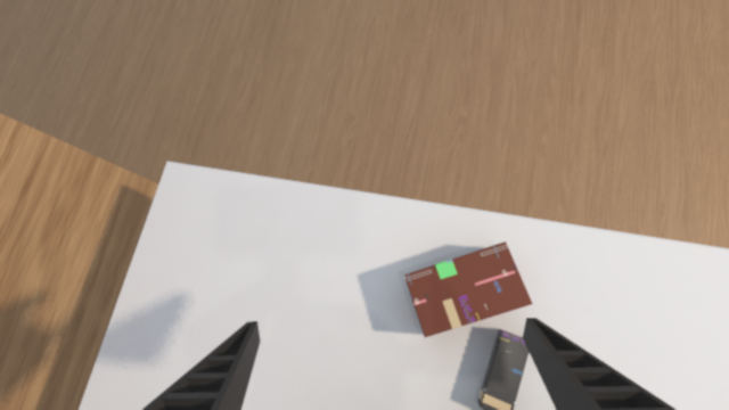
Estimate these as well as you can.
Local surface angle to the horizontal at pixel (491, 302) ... 0°
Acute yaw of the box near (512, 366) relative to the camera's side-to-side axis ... 69°
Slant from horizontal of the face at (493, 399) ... 0°
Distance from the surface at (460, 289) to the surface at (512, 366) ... 7 centimetres
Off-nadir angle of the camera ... 19°
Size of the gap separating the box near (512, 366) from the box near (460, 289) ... 1 centimetre
